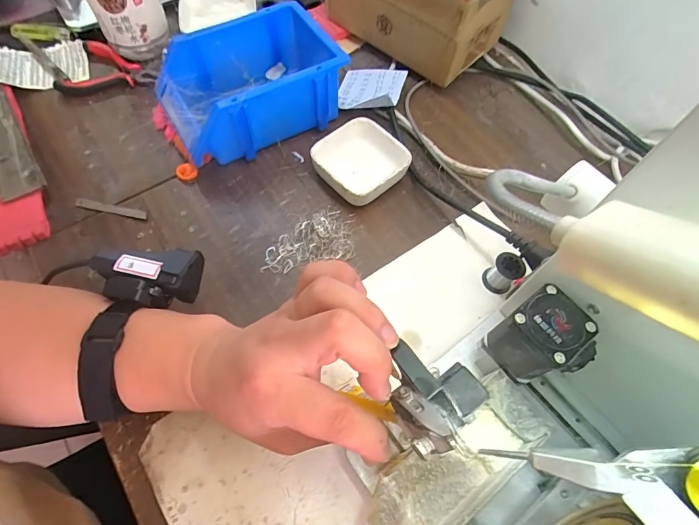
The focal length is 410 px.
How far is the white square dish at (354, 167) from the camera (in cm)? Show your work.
Endpoints: (332, 131), (389, 188)
Actual size ≈ 8.5 cm
Apparent size = sqrt((389 - 332)^2 + (188 - 131)^2) = 81 px
Distance = focal length * actual size / apparent size = 410 * 8.5 / 81 = 43.0 cm
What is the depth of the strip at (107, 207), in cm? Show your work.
Endpoints: (75, 201), (147, 216)
Actual size ≈ 7.3 cm
Apparent size = sqrt((147 - 75)^2 + (216 - 201)^2) = 74 px
Distance = focal length * actual size / apparent size = 410 * 7.3 / 74 = 40.4 cm
